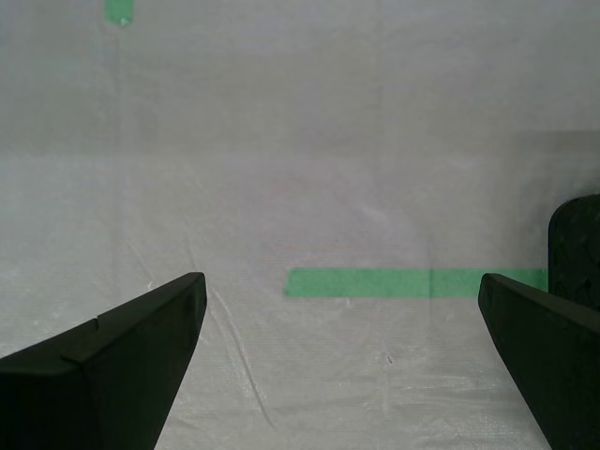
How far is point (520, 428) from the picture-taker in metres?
0.241

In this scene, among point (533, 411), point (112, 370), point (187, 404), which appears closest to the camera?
point (112, 370)

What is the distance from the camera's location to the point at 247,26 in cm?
24.3

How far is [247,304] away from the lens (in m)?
0.241

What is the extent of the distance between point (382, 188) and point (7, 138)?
253mm

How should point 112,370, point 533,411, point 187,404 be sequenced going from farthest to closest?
point 187,404
point 533,411
point 112,370

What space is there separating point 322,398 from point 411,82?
0.217 metres

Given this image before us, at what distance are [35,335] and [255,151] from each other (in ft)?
0.622

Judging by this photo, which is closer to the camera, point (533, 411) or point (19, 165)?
point (533, 411)

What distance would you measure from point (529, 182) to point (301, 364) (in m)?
0.194

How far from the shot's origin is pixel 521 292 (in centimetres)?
8.8

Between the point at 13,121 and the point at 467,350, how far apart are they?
339 mm

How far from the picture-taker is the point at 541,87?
9.59 inches

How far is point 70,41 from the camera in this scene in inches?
9.59

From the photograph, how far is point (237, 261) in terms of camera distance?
0.241 metres

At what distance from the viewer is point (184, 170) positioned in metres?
0.242

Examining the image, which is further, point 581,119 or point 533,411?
point 581,119

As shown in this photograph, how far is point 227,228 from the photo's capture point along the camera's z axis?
0.241 meters

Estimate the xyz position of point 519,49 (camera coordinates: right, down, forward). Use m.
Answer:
(0.142, -0.121, 0.244)

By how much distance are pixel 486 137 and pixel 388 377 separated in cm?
17.2

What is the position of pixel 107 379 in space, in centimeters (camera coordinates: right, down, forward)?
(-3.5, 2.6, 6.3)

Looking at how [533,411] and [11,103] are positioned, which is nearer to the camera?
[533,411]

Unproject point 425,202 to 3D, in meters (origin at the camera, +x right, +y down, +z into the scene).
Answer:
(0.077, -0.018, 0.242)
